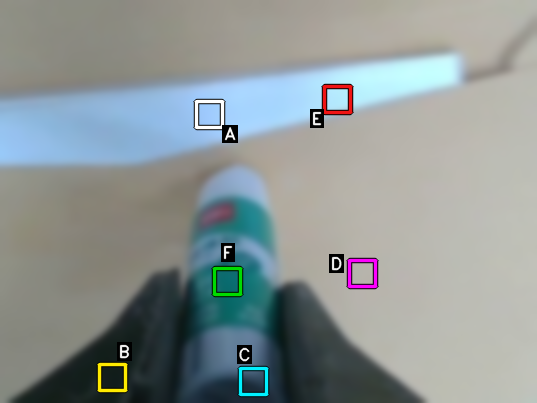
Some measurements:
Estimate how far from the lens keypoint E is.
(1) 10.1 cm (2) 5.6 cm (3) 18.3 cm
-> 3
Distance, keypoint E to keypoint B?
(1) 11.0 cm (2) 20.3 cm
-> 1
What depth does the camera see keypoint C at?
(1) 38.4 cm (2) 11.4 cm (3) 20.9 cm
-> 2
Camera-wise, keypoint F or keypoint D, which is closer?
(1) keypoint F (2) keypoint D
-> 1
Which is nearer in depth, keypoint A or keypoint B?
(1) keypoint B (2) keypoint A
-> 1
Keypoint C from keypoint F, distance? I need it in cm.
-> 2.5 cm
